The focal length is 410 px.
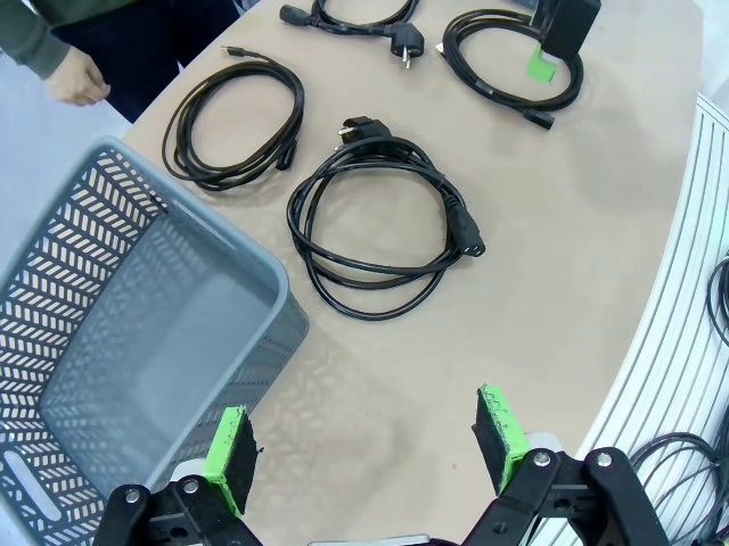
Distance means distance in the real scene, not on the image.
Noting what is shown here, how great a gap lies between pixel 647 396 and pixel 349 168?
48.1cm

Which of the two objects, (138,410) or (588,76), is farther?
(588,76)

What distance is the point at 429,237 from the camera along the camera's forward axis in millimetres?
366

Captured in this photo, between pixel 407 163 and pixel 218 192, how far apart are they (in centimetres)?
18.9

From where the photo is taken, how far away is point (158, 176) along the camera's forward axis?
0.252 metres

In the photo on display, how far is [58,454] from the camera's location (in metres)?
0.311

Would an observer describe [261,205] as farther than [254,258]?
Yes

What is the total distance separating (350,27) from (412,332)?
14.12 inches

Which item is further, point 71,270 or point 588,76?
point 588,76

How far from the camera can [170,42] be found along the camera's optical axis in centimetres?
60.9

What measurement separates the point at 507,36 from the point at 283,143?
1.022 ft

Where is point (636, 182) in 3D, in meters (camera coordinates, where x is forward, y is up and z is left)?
(0.374, 0.122, -0.289)

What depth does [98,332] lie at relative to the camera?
354mm

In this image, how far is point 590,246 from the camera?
1.181 feet

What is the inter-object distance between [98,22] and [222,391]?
64.1 cm

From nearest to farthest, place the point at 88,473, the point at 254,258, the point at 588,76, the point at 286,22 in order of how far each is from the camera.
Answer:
the point at 254,258, the point at 88,473, the point at 588,76, the point at 286,22

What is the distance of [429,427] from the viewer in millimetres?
330

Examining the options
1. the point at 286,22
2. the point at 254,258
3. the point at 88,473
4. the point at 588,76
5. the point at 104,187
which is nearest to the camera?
the point at 254,258

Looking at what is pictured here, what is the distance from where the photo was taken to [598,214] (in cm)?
36.7

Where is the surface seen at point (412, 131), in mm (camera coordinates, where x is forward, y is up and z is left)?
(392, 165, -41)

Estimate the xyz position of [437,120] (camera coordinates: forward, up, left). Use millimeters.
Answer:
(394, 180, -68)

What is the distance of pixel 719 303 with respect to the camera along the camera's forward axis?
48.2cm

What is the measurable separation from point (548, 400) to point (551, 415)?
14 mm
